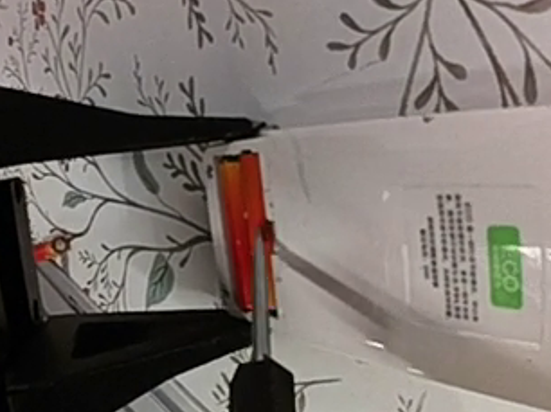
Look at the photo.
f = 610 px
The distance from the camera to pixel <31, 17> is 29.7 cm.
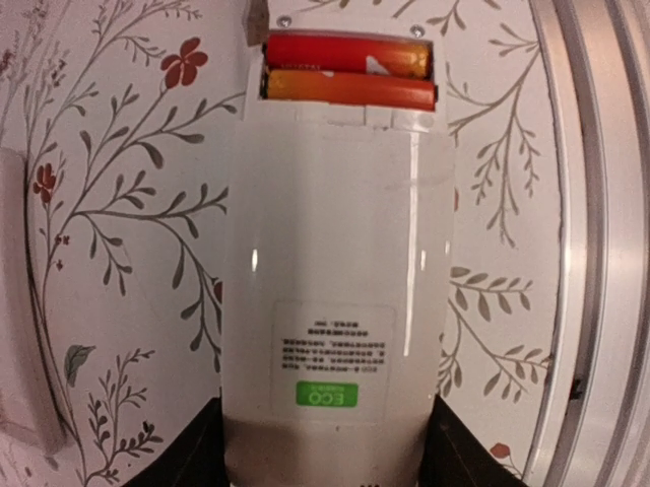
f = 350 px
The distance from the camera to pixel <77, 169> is 10.4 cm.
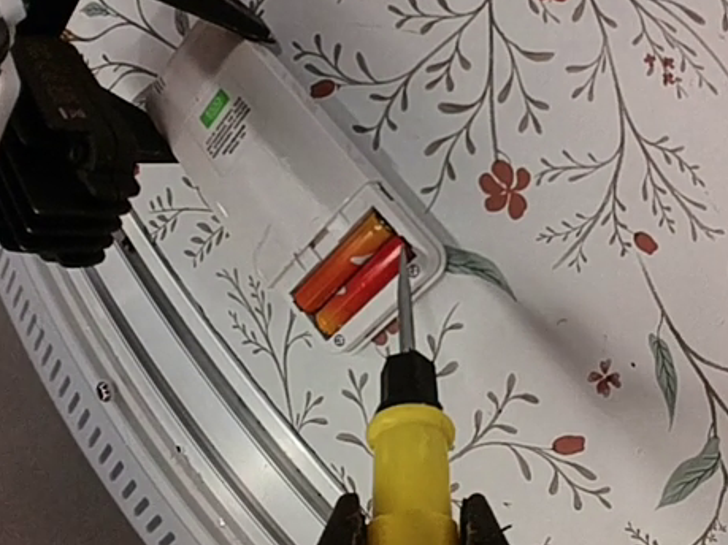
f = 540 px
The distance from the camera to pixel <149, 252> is 23.3 cm.
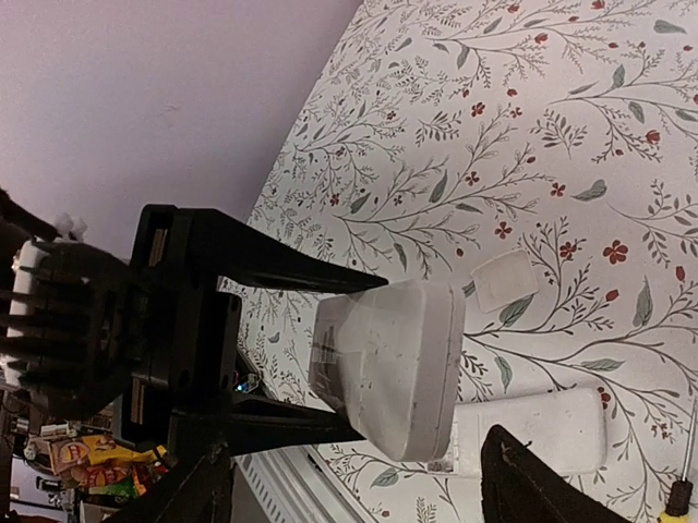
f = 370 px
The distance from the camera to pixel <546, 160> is 26.2 cm.
